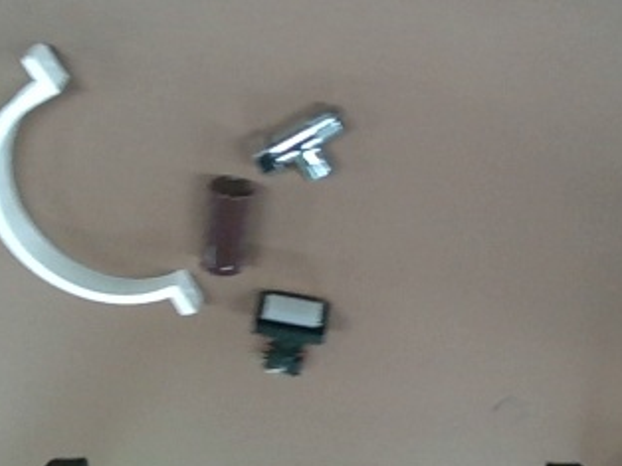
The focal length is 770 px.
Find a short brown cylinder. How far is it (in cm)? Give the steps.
Position in the image: (224, 225)
Edges: (223, 275), (232, 176)
Size in pixels = sqrt((232 - 223)^2 + (275 - 176)^2) = 99 px
Actual size: about 6.6 cm
Distance = focal length * actual size / size in pixels = 770 * 6.6 / 99 = 51.3 cm
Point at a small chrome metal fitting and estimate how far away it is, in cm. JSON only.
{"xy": [302, 145], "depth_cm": 47.9}
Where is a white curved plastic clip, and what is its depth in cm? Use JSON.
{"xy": [0, 197], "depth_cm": 50.2}
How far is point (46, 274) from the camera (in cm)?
52.0
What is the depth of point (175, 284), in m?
0.529
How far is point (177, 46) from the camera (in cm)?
47.2
